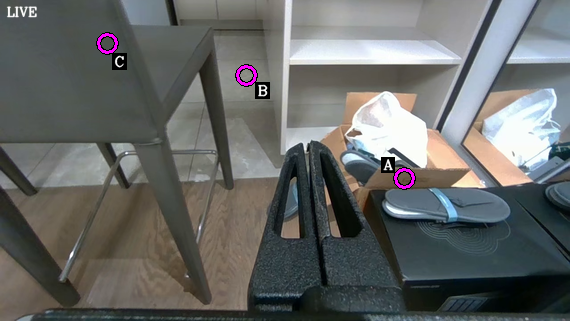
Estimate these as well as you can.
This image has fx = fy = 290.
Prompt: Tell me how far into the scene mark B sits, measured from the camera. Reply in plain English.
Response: Somewhere near 179.2 cm.

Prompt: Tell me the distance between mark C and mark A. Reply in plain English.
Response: It's about 64.3 cm.

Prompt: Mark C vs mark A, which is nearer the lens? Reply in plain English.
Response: The closer one is mark C.

